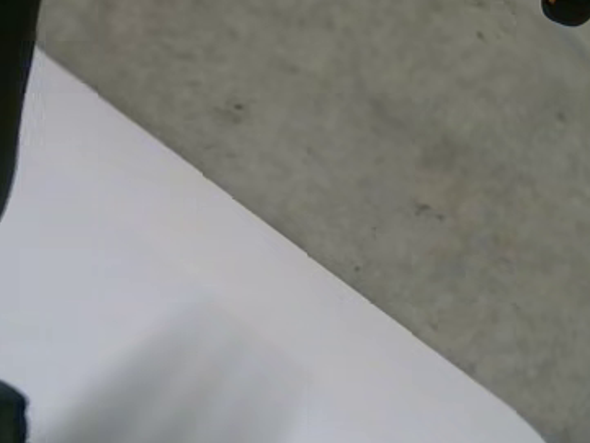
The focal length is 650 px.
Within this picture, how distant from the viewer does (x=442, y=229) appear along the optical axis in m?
0.607

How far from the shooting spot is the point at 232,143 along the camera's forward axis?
63.3 centimetres

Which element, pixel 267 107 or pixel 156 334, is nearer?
pixel 156 334

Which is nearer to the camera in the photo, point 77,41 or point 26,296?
point 26,296

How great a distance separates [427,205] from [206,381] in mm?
295

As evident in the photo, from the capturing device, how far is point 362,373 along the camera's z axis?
1.690 feet

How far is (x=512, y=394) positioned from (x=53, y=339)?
0.455 metres

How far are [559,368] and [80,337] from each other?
454 mm

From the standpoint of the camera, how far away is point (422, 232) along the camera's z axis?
61.2cm

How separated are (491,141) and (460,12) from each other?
0.118 metres

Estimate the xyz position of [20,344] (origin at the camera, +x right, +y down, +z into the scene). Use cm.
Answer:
(-13.9, 6.2, 33.3)

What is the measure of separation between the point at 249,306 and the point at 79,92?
11.48 inches

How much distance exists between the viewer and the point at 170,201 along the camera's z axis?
556 millimetres

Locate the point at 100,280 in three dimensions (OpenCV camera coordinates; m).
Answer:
(-0.123, 0.037, 0.412)

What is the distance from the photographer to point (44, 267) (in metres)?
0.388

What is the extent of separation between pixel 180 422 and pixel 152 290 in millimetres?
107

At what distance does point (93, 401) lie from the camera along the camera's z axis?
0.333m

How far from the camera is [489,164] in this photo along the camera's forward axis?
57.9 cm

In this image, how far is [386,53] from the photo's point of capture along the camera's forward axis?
0.573 meters

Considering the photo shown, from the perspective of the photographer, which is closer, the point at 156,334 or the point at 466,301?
the point at 156,334

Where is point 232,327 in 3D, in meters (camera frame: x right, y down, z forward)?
(-0.043, 0.073, 0.458)
